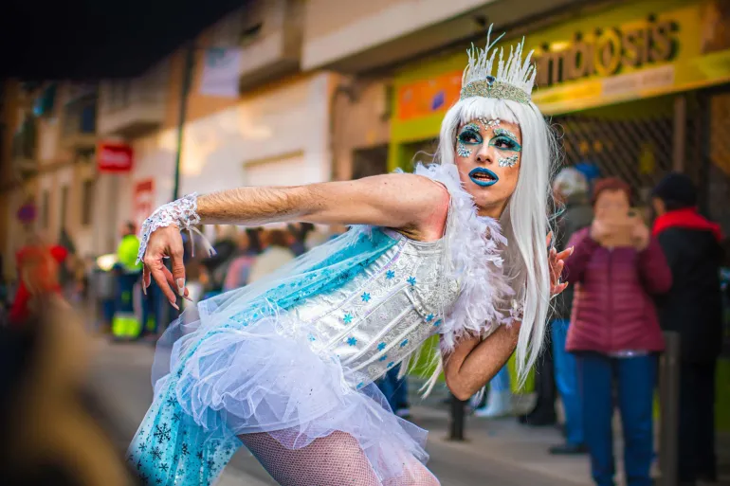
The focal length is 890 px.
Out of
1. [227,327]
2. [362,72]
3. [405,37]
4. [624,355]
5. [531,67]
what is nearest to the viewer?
[227,327]

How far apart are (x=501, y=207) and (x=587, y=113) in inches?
267

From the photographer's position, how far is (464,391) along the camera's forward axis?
273 centimetres

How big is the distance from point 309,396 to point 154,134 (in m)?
0.84

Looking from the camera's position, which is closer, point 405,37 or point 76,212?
point 76,212

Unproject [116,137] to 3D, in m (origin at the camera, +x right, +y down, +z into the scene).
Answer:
(-0.44, -0.18, 1.56)

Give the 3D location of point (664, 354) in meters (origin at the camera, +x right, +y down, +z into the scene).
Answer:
(1.60, 0.60, 4.75)

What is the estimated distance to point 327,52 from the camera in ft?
42.4

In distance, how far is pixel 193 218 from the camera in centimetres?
212

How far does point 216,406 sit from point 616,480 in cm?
408

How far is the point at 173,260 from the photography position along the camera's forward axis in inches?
82.3

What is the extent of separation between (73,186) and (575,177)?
4.50 metres

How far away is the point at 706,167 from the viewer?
25.3ft

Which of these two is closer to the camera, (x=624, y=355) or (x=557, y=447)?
(x=624, y=355)

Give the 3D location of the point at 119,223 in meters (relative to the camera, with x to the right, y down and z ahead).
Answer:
(-3.97, -0.32, 14.37)

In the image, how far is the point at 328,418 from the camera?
2.24m

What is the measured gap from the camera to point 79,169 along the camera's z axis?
1.86 meters

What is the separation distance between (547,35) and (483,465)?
544cm

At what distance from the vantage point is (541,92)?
9.59m

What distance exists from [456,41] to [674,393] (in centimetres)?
713

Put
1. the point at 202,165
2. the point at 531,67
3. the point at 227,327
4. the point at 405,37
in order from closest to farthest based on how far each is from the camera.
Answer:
the point at 227,327 → the point at 531,67 → the point at 405,37 → the point at 202,165

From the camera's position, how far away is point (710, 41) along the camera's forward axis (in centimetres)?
766
